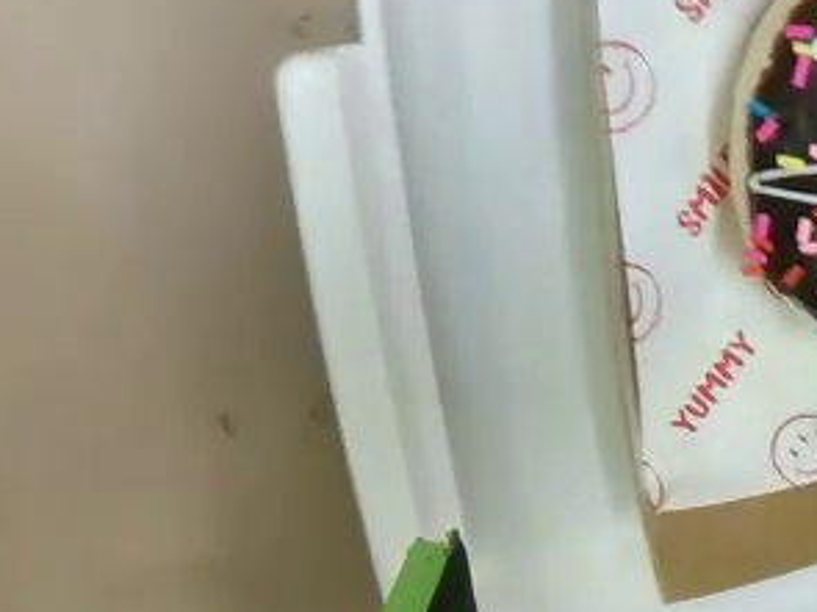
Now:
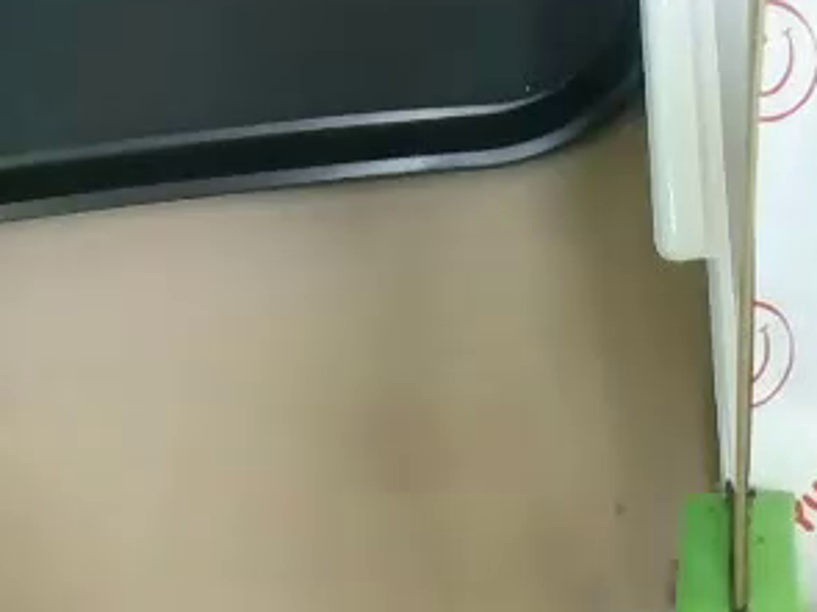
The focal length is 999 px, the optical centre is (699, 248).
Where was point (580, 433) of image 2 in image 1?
out of view
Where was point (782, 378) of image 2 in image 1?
moved
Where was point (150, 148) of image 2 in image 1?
out of view
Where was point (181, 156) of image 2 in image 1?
out of view
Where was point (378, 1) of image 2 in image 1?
out of view
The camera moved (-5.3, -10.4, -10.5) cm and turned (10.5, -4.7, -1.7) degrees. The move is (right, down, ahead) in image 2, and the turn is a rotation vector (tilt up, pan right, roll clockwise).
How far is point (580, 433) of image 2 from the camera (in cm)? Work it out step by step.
Same point in image 1: out of view, so can't triangulate
Estimated depth ≈ 27.9 cm
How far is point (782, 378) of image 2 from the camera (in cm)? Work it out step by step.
Same point in image 1: it moved, so can't triangulate
Estimated depth ≈ 14.7 cm
